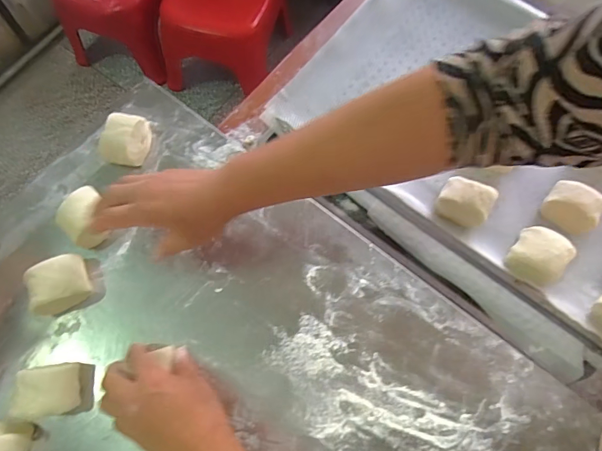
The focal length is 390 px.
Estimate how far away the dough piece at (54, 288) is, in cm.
46.6
